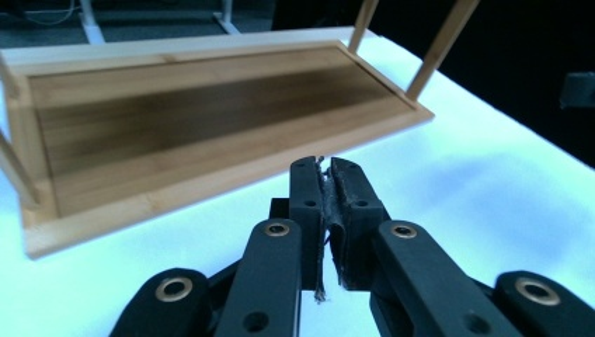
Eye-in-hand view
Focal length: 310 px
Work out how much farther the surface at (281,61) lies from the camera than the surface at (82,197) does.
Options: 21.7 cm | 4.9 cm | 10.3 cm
21.7 cm
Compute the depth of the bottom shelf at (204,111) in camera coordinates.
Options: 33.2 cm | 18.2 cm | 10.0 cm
33.2 cm
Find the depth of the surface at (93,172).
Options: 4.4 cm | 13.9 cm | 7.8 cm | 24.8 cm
24.8 cm
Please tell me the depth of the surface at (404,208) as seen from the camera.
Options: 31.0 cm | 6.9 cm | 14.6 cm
31.0 cm
